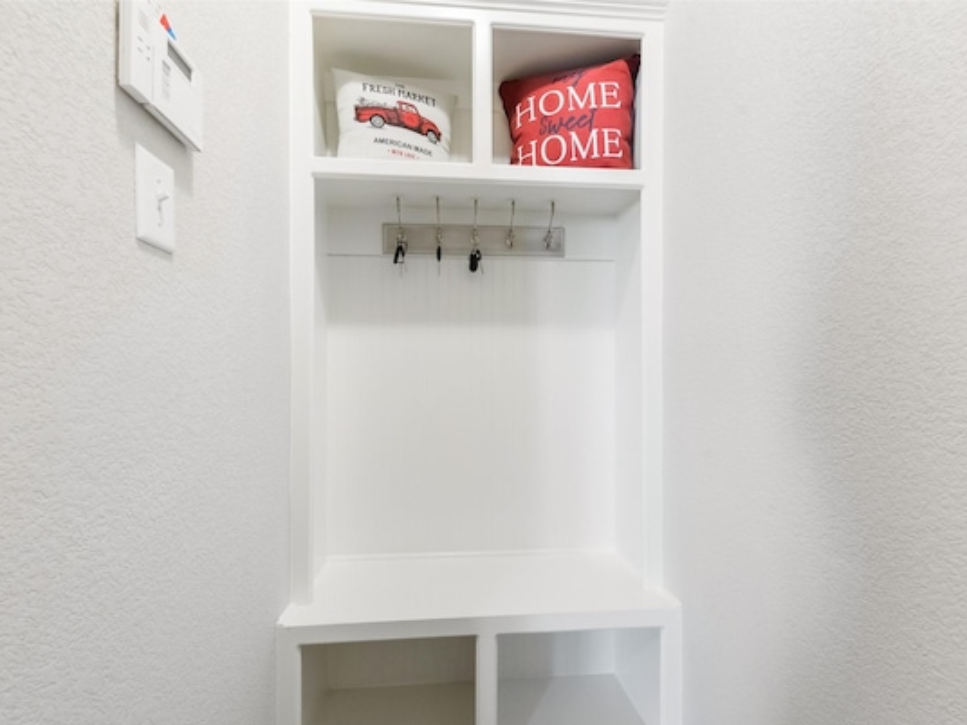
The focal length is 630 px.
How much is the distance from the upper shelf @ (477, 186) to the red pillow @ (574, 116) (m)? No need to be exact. They're about 0.33 m apart.
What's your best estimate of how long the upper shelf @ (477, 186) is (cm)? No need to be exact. Best guess, 87 cm.
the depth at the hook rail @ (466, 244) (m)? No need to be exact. The depth is 1.92 m.
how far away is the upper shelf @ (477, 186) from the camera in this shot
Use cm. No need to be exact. Approximately 170 cm.
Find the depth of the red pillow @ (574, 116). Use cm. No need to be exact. 170 cm or so.
